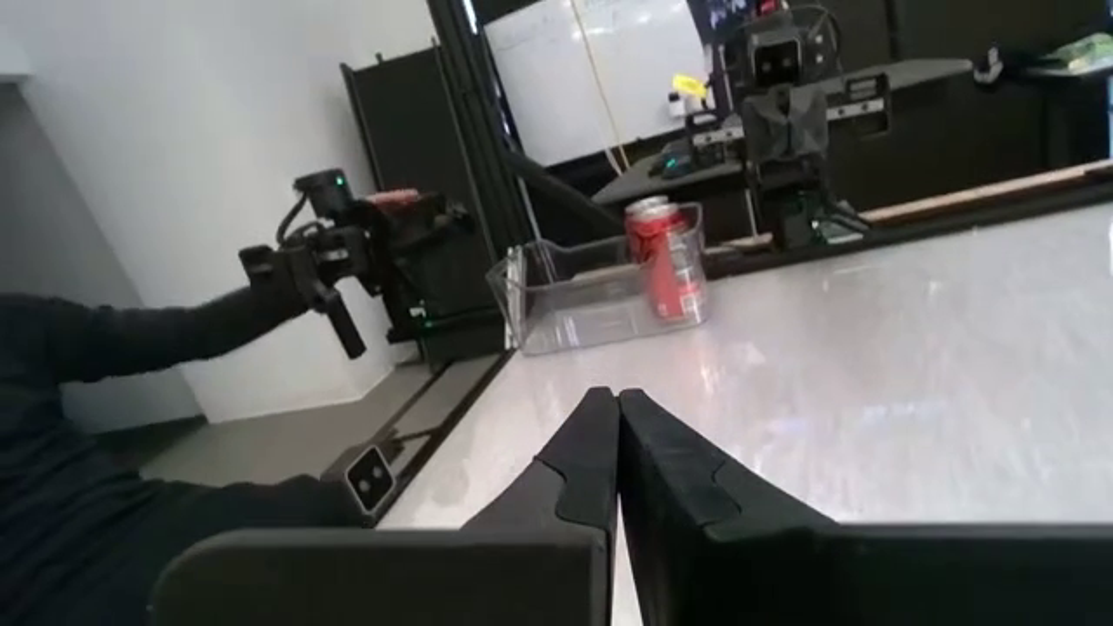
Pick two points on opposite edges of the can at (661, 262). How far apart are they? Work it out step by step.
Physical size ~ 6.4 cm
Edge pixels: (642, 270), (697, 250)
Size in pixels = sqrt((697 - 642)**2 + (270 - 250)**2) = 59 px
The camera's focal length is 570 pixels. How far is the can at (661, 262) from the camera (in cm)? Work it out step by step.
Depth = focal length * physical size / size in pixels = 570 * 6.4 / 59 = 61.8 cm
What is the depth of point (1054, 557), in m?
0.035
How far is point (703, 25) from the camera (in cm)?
272.2
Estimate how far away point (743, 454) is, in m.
0.401
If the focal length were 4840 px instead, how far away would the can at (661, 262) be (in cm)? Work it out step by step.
Depth = focal length * physical size / size in pixels = 4840 * 6.4 / 59 = 525.0 cm
